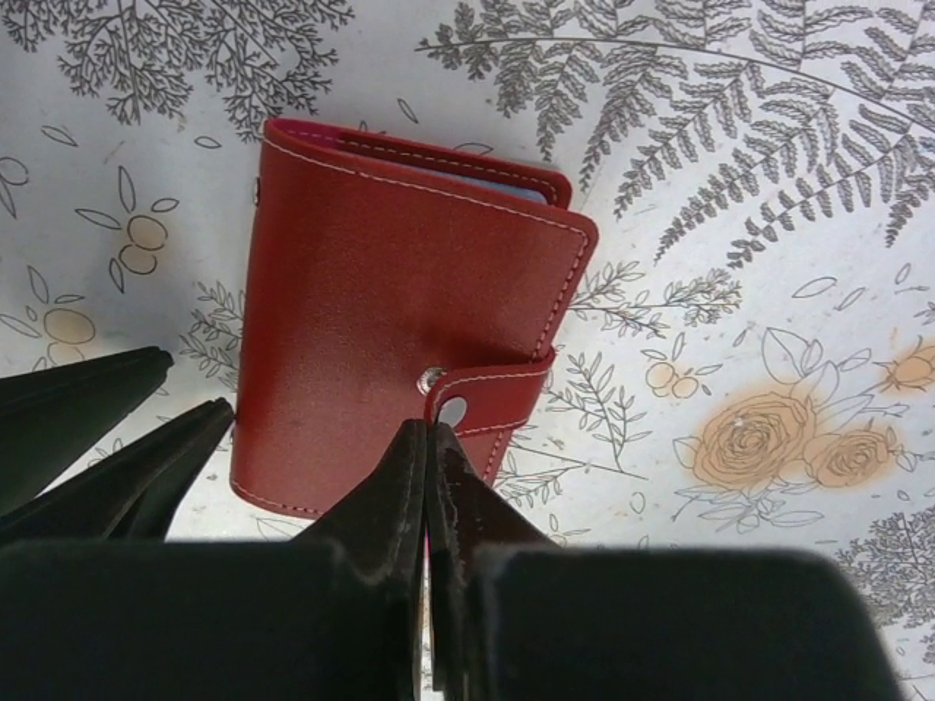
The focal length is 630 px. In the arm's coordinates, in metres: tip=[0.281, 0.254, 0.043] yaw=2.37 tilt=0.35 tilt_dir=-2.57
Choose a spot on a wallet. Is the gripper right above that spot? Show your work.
Wallet: pixel (422, 249)
Going straight down, the gripper lands at: (422, 394)
Offset right in the picture ≈ 0.001 m
Offset up in the picture ≈ 0.040 m
Picture right, in the arm's axes = (cos(yaw), sin(yaw)) = (cos(2.37), sin(2.37)) = (-0.717, 0.697)
Picture up, in the arm's axes = (-sin(yaw), cos(yaw)) = (-0.697, -0.717)
Move = offset right * picture right + offset up * picture up = 0.001 * (-0.717, 0.697) + 0.040 * (-0.697, -0.717) = (-0.029, -0.028) m
New position = tip + move = (0.281, 0.254) + (-0.029, -0.028) = (0.252, 0.226) m
Distance to move = sqrt((-0.029)^2 + (-0.028)^2) = 0.040 m
Lined up (within 0.02 m)? 0.040 >= 0.02, so no
